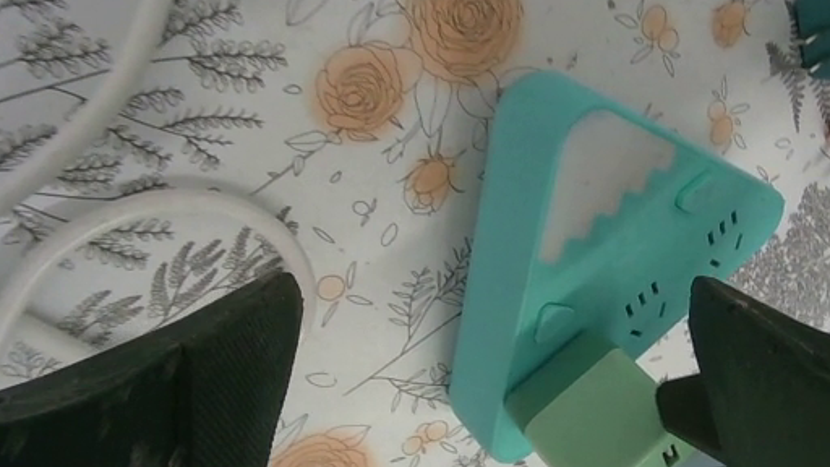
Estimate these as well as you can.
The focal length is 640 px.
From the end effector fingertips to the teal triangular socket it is 3 inches.
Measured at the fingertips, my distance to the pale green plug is 3 inches.
